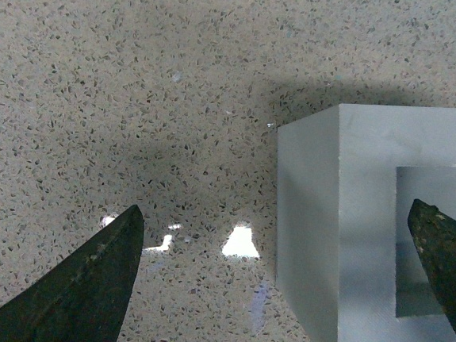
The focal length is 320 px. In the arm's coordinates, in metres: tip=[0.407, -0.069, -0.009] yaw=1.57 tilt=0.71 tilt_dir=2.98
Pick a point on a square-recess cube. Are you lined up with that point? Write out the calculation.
Square-recess cube: pixel (355, 163)
Going straight down, the gripper lands at: (240, 212)
Gap right in the image ≈ 0.025 m
Gap up in the image ≈ 0.016 m
Image right, in the arm's axes = (cos(yaw), sin(yaw)) = (cos(1.57), sin(1.57)) = (0.001, 1.000)
Image up, in the arm's axes = (-sin(yaw), cos(yaw)) = (-1.000, 0.001)
Move = gap right × image right + gap up × image up = 0.025 × (0.001, 1.000) + 0.016 × (-1.000, 0.001) = (-0.016, 0.025) m
Target = tip + move = (0.407, -0.069) + (-0.016, 0.025) = (0.391, -0.044) m
Length of the move = √((-0.016)² + 0.025²) = 0.030 m
Lined up (within 0.02 m)? 0.030 ≥ 0.02, so no
